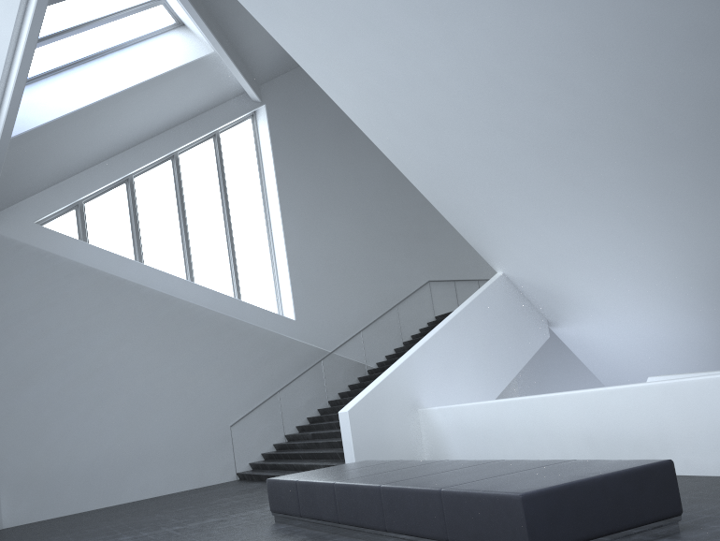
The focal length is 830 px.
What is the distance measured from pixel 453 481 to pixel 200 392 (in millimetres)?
13030

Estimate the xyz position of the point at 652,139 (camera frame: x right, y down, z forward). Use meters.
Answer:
(3.72, -1.66, 10.50)

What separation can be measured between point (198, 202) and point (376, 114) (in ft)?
25.7

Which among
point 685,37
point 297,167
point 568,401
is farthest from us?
point 297,167

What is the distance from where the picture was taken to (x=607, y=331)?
17637 mm

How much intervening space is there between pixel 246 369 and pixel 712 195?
12.5m

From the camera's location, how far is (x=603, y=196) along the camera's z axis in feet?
41.1

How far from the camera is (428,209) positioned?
25.8 metres

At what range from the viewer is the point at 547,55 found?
10260mm

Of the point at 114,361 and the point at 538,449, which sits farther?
the point at 114,361

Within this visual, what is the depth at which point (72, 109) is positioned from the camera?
1691cm

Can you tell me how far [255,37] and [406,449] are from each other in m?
11.2

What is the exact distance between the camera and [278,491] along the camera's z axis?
10456 mm

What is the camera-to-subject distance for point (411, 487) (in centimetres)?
728

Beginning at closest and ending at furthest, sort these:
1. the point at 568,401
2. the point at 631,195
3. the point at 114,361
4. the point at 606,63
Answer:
the point at 606,63 → the point at 568,401 → the point at 631,195 → the point at 114,361

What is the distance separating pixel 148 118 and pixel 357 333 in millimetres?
7897

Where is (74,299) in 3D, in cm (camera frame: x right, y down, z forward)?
(-610, 62, 1792)

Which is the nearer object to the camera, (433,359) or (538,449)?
(538,449)

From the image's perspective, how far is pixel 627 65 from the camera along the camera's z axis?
31.2ft

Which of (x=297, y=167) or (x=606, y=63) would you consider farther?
(x=297, y=167)

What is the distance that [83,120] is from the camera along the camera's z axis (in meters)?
17.4

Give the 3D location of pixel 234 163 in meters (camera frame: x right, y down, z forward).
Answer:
(-3.31, -2.82, 22.15)

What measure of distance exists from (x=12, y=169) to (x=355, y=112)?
6972mm
